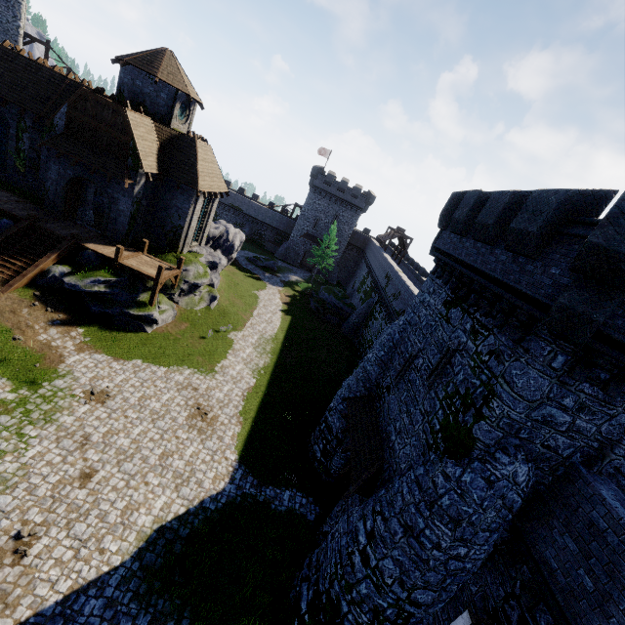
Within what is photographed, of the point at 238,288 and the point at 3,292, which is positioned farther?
the point at 238,288

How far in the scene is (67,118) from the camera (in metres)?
21.0

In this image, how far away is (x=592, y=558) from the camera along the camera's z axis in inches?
290

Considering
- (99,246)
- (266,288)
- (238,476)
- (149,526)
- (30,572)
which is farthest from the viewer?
(266,288)

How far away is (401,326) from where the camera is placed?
16.9 m

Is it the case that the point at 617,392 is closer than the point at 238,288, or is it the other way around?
the point at 617,392

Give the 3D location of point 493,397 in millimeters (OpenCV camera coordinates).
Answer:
(4968, 2343, 8570)

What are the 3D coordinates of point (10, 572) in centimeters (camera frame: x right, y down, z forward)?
(-937, 807, 969)

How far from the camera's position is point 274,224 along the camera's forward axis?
5984 cm

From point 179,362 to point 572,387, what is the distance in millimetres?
20624

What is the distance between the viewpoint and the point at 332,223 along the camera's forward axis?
5591cm

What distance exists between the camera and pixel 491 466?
854 centimetres

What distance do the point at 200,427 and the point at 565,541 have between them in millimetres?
15854

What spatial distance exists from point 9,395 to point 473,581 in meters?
20.4

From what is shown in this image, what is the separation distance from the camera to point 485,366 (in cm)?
941

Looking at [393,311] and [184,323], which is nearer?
[184,323]

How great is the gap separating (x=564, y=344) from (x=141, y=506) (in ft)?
52.1

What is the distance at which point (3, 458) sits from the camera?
1220 centimetres

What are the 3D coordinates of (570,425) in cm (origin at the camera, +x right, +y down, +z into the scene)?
(681, 297, 823)

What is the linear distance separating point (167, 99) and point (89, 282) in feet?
49.4

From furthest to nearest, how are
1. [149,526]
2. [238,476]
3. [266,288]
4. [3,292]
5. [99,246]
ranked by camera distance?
[266,288]
[99,246]
[3,292]
[238,476]
[149,526]

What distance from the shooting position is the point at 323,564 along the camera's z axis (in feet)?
39.2

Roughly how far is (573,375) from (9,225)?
1173 inches
